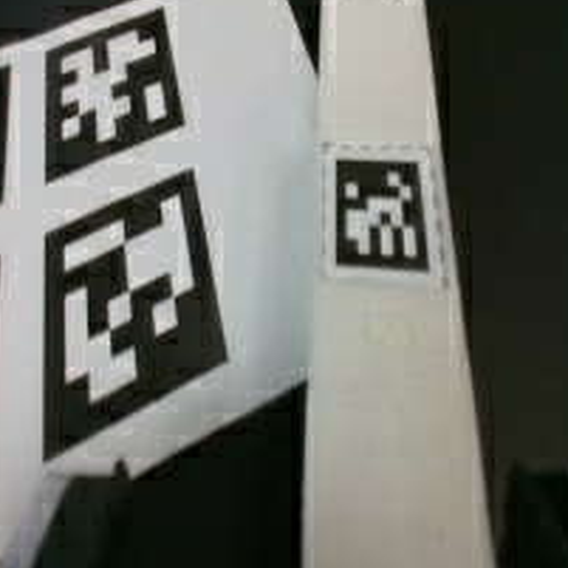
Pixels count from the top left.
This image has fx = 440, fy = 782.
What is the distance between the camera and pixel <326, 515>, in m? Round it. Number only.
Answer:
0.07
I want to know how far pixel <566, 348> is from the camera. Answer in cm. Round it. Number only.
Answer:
12
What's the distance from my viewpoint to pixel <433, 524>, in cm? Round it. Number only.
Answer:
7
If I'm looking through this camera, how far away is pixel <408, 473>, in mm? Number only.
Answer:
76
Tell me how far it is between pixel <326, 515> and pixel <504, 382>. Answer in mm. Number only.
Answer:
65
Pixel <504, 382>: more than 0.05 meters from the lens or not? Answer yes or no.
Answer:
yes
